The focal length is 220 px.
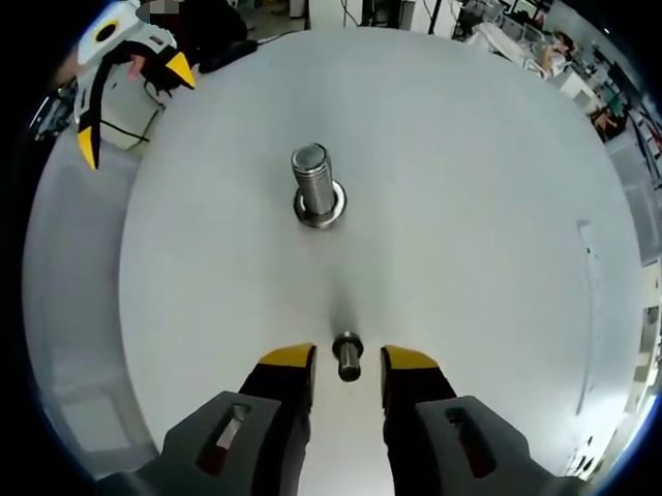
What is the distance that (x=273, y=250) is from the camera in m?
0.156

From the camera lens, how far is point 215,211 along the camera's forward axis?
0.541 ft

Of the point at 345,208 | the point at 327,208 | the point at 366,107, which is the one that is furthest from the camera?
the point at 366,107

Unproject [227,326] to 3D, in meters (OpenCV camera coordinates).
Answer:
(-0.084, 0.055, 0.144)

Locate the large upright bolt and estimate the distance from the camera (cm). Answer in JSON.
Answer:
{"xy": [316, 188], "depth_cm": 10.9}

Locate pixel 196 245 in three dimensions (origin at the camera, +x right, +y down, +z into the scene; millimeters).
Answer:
(-121, -6, 159)

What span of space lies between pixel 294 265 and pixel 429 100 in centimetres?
23.0

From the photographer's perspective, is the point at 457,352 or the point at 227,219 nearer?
the point at 457,352

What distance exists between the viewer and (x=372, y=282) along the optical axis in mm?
149

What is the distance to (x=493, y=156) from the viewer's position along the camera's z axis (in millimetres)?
173

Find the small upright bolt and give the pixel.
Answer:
[349,352]

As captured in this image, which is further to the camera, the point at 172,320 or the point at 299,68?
the point at 299,68

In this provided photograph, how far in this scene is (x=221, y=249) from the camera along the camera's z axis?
15.7 centimetres

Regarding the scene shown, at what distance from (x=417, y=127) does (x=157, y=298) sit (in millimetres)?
296

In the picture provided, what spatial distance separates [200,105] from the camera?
0.203 metres

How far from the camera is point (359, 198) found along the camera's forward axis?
0.163 meters

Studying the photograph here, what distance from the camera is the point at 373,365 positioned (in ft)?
0.446

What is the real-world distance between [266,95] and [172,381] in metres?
0.316

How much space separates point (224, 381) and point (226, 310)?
2.34 inches
